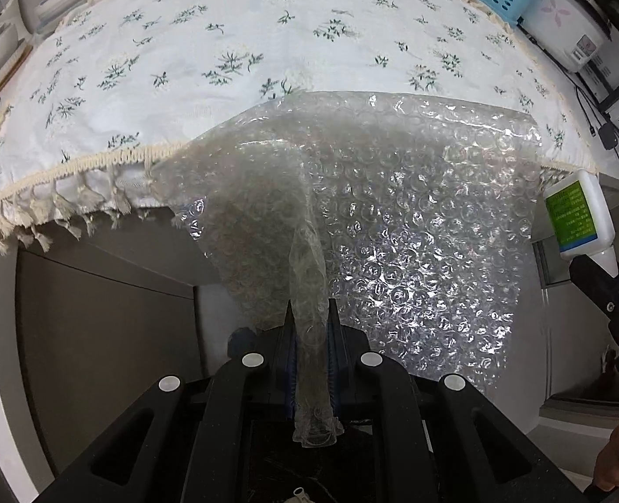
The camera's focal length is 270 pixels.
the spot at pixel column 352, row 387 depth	71 mm
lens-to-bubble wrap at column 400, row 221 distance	135 mm
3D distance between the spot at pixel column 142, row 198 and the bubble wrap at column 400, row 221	172 mm
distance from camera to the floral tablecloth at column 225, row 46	166 mm
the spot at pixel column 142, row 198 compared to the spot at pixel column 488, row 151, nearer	the spot at pixel column 488, row 151
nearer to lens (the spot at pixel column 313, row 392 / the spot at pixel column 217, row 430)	the spot at pixel column 217, row 430
